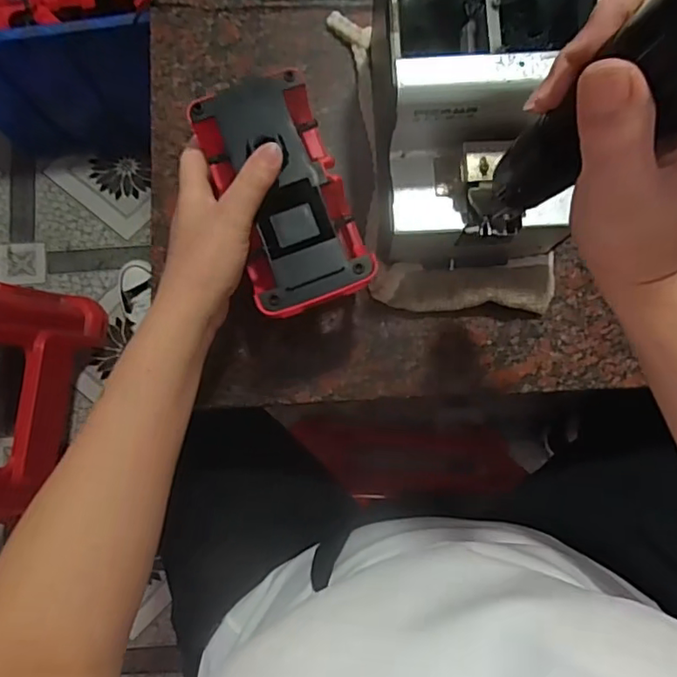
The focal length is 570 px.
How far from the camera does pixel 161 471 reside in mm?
339

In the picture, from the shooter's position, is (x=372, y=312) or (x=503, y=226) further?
(x=372, y=312)

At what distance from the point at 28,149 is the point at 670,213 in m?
1.23

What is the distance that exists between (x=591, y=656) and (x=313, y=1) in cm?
49.4

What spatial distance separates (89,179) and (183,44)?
2.600 feet

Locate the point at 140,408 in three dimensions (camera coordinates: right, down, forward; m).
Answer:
(-0.113, 0.040, 0.326)

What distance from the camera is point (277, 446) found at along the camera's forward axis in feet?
1.97

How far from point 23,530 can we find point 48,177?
40.84 inches

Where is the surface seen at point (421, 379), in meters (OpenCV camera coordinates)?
(0.064, 0.032, 0.439)

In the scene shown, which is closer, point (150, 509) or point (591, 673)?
point (591, 673)

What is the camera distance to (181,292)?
337mm

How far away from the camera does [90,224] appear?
3.830 ft

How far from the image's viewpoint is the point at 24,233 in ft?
3.80

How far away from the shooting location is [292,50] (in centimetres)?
47.4

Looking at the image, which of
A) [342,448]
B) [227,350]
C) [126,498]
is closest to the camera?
[126,498]

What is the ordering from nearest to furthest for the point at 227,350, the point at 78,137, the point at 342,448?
the point at 227,350 < the point at 342,448 < the point at 78,137

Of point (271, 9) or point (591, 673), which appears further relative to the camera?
point (271, 9)

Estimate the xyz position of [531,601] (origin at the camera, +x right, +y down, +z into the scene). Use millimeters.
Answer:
(72, 98, 213)

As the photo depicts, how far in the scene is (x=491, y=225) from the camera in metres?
0.37

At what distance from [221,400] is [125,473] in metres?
0.13

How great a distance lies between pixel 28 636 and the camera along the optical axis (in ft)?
0.90

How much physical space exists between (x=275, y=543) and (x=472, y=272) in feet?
1.11

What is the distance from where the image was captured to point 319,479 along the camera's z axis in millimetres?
604
